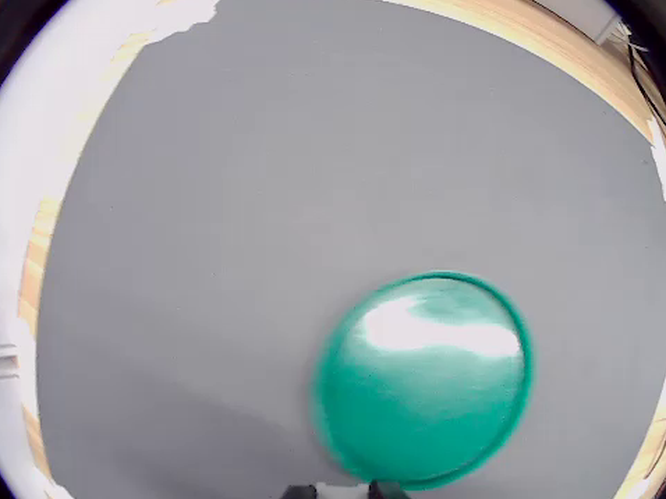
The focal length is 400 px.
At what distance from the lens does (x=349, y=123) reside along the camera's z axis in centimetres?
15.8

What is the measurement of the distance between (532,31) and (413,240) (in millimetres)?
182

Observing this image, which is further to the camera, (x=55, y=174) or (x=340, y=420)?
(x=55, y=174)

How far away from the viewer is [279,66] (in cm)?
16.5

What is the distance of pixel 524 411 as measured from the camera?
0.134 metres

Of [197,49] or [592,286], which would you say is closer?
[592,286]

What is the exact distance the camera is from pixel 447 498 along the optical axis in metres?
0.131

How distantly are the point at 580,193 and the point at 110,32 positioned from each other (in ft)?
0.993

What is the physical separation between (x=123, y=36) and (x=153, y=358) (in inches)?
8.54

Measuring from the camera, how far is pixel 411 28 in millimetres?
168

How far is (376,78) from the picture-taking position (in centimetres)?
16.2

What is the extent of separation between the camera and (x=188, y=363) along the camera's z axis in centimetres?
14.4

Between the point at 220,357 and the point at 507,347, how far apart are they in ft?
0.371

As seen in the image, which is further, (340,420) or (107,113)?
(107,113)

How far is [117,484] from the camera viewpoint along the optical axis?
0.438ft

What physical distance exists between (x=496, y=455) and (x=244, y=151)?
170 mm

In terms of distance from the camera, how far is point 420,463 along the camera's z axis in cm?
13.2

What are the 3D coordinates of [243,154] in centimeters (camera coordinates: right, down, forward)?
(-3.7, -4.0, 15.7)

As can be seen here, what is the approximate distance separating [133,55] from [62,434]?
0.782 feet

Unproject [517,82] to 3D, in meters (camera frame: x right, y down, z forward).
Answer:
(0.096, -0.091, 0.161)

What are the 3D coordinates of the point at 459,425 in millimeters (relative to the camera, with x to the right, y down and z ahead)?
(49, 68, 134)
